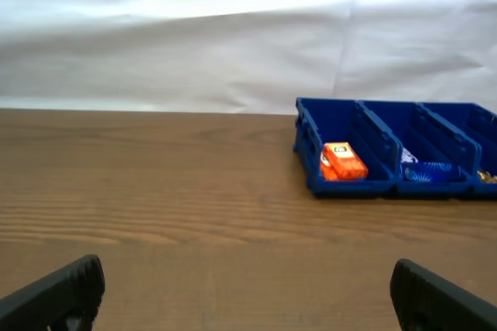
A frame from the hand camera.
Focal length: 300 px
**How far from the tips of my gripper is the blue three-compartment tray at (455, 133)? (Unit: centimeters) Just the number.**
41.1

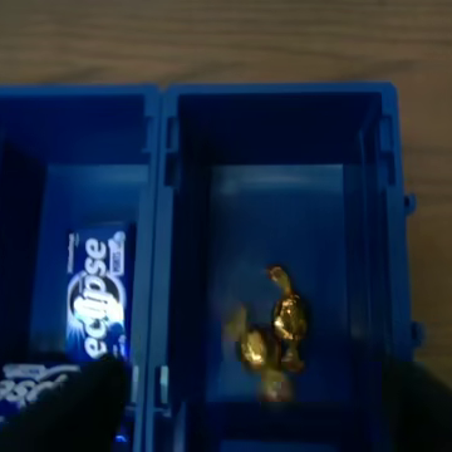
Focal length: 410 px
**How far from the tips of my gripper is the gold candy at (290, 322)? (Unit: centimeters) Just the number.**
12.6

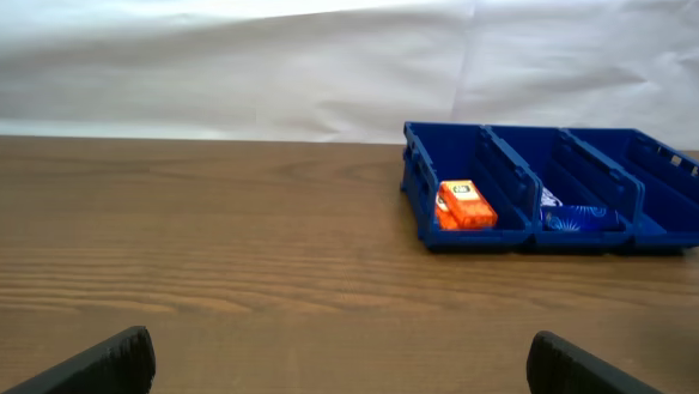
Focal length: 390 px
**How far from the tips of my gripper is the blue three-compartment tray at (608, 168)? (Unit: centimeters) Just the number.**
41.4

